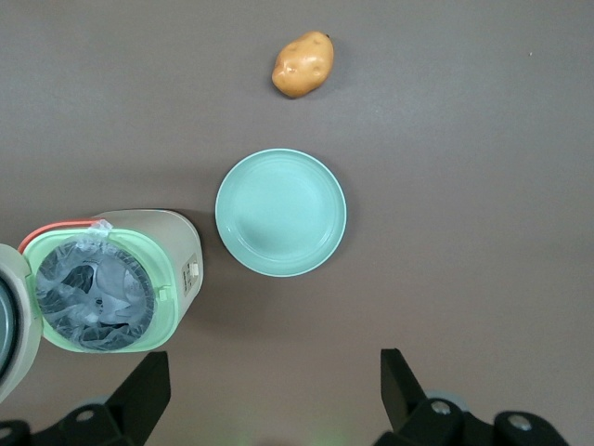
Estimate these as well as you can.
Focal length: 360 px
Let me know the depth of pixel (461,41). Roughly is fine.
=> 0.50 metres
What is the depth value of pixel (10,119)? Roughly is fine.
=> 0.54 metres
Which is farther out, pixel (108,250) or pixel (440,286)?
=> pixel (440,286)
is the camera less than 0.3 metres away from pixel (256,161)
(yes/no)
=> no
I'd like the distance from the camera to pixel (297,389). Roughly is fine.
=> 0.64 metres
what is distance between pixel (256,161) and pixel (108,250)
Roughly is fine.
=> 0.24 metres
